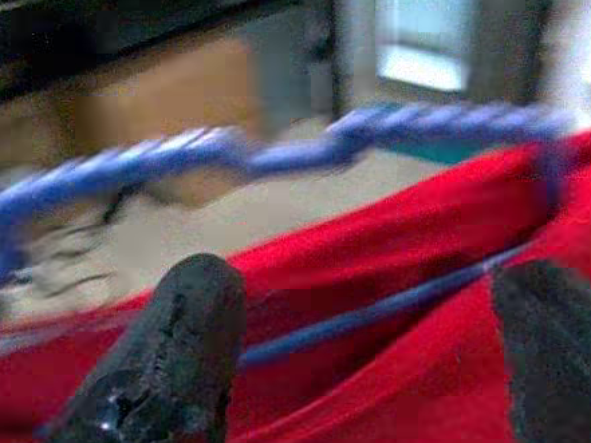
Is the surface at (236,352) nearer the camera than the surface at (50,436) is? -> No.
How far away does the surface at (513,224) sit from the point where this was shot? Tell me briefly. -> The surface at (513,224) sits 143mm from the camera.
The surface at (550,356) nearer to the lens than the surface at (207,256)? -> Yes.
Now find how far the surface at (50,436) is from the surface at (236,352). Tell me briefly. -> The estimated distance from the surface at (50,436) to the surface at (236,352) is 34mm.
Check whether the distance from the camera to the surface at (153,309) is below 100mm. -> Yes.
